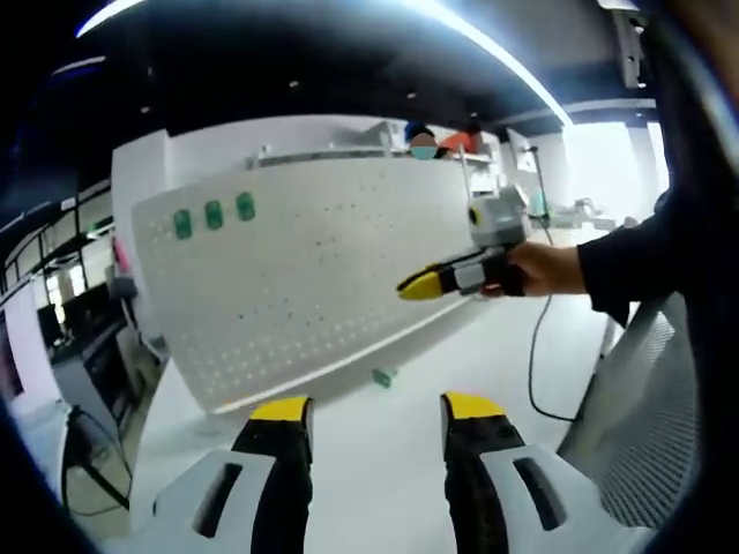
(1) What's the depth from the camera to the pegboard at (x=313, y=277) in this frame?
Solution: About 15.7 inches
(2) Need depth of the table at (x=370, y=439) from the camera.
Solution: About 10.4 inches
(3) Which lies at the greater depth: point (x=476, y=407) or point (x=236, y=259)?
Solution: Point (x=236, y=259)
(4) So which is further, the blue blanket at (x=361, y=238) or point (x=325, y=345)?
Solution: I can't see the blue blanket here.
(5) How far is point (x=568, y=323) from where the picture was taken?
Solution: About 15.2 inches
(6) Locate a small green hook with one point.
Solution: (x=382, y=377)
